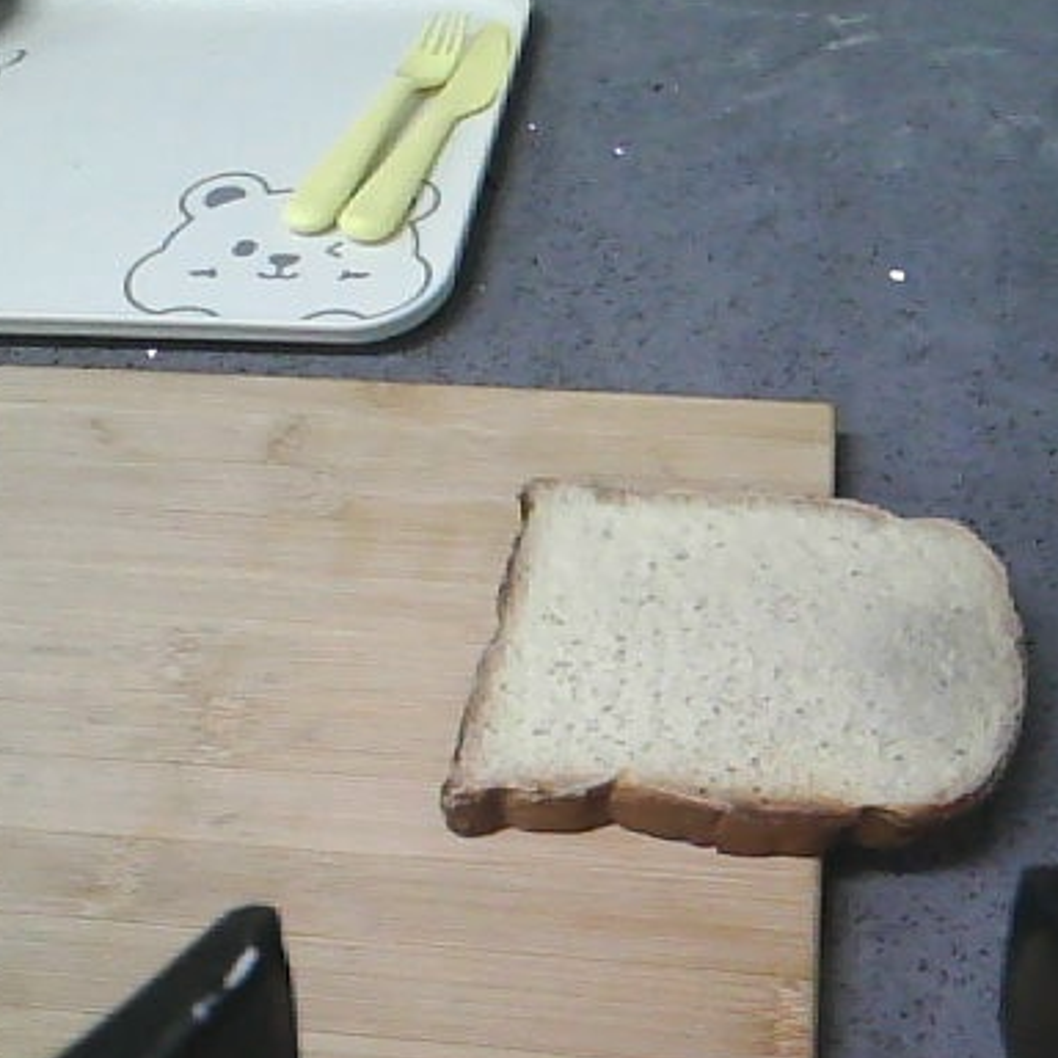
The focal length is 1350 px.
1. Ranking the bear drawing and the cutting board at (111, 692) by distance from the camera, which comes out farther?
The bear drawing is further.
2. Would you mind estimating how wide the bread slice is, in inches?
5.3 in, roughly.
